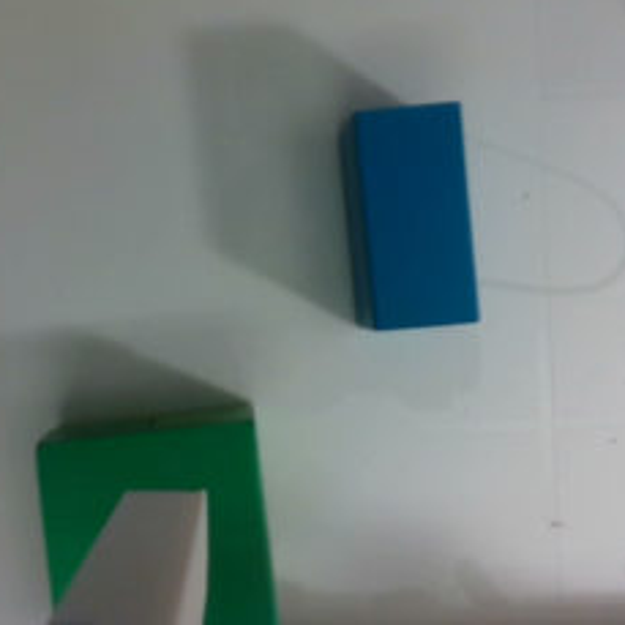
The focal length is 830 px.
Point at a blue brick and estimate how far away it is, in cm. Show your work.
Pixel: (416, 216)
Edges: (399, 107), (417, 325)
Span in the image = √((417 - 399)² + (325 - 107)²) = 219 px
Actual span ≈ 5.8 cm
Depth = focal length · actual span / span in the image = 830 · 5.8 / 219 = 22.0 cm
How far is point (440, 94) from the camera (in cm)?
25.0
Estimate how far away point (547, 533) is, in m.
0.254
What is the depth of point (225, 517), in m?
0.224
